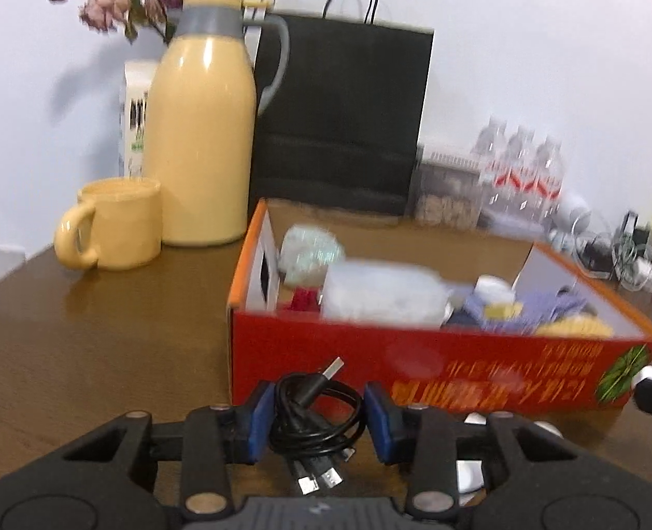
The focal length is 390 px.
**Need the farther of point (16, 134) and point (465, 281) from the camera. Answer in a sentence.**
Comparing point (16, 134) with point (465, 281), the object at greater depth is point (16, 134).

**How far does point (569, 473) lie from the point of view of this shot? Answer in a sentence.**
Seen from the camera, point (569, 473) lies at a depth of 5.7 centimetres.

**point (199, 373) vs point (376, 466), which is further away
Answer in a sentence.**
Measured from the camera, the farther of point (199, 373) and point (376, 466) is point (199, 373).

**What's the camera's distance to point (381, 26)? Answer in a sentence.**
The photo places point (381, 26) at a depth of 48.4 centimetres.

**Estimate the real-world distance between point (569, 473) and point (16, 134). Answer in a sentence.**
The actual distance between point (569, 473) and point (16, 134) is close to 97.3 centimetres.

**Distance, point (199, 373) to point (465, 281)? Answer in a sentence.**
Taking depth into account, point (199, 373) and point (465, 281) are 32.2 centimetres apart.

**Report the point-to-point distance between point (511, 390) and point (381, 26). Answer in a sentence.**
The segment joining point (511, 390) and point (381, 26) has a length of 50.5 centimetres.

